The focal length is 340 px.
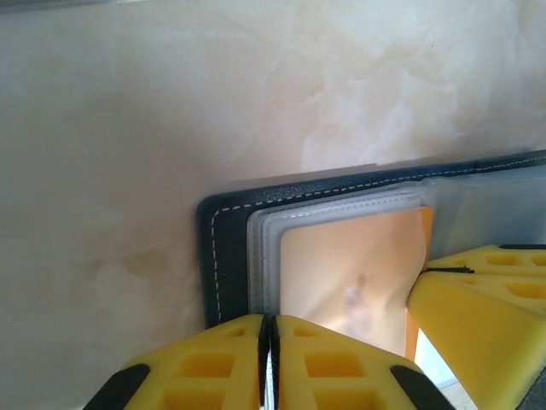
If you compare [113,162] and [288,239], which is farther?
[288,239]

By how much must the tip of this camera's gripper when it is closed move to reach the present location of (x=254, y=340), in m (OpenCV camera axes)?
(-0.004, -0.005, -0.020)

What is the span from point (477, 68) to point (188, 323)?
121mm

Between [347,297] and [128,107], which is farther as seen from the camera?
[347,297]

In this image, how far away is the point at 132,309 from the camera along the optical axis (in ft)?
0.26

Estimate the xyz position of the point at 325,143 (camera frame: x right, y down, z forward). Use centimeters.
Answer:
(1.6, -1.7, 9.1)

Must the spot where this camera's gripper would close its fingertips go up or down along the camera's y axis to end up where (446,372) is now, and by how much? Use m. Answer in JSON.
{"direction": "down", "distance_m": 0.037}

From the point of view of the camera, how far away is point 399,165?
10.7 cm

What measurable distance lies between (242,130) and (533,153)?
0.13 metres

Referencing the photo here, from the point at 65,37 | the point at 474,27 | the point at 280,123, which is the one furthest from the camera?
the point at 474,27

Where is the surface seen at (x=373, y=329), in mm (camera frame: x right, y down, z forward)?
(36, 41, 114)

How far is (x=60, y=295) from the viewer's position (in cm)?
7.0

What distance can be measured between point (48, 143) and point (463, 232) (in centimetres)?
12.9

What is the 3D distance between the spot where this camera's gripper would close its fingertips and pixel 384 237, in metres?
0.04

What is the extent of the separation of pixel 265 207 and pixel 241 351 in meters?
0.03

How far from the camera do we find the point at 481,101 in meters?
0.12

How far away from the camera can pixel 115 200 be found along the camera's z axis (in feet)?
0.23

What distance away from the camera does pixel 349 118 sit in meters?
0.09

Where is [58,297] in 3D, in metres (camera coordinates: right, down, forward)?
(-0.044, 0.019, 0.070)

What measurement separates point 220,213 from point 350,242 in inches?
1.61

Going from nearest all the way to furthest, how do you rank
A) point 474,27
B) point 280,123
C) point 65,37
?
point 65,37
point 280,123
point 474,27

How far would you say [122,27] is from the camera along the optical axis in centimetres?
6.1

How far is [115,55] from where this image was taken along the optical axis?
0.203 feet

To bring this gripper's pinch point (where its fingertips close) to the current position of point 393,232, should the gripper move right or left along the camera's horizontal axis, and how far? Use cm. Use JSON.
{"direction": "right", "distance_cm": 3.9}

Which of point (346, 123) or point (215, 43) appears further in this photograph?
point (346, 123)

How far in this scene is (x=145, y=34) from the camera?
0.06m
